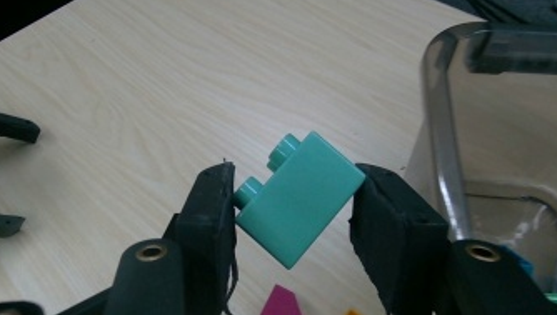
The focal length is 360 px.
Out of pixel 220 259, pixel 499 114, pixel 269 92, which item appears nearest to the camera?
pixel 220 259

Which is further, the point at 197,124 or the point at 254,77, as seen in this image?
the point at 254,77

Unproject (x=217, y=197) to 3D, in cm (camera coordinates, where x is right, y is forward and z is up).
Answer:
(-1.4, 8.1, -0.9)

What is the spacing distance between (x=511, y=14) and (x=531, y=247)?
4.750 ft

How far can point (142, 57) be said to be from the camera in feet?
1.281

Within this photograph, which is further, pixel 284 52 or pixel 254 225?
pixel 284 52

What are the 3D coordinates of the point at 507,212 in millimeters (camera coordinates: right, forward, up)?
(172, 277, -42)

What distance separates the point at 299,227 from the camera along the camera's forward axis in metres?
0.085

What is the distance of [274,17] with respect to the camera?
41.9 centimetres

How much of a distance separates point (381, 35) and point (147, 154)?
27.0cm

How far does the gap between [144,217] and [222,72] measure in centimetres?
16.9

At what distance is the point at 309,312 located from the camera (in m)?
0.242

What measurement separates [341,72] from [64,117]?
0.277 m

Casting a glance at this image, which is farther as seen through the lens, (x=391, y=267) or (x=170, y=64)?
(x=170, y=64)

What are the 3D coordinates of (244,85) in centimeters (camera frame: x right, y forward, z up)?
(-3.4, 36.0, 7.1)

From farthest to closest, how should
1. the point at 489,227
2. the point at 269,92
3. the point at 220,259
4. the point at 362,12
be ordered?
the point at 362,12, the point at 269,92, the point at 489,227, the point at 220,259

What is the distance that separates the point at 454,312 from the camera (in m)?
0.068

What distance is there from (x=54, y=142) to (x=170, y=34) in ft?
0.568

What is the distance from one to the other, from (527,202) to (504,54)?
0.134 meters

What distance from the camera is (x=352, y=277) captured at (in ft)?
0.835

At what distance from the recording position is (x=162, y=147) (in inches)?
12.70

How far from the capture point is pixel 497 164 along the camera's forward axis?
299mm

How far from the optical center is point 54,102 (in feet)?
1.178
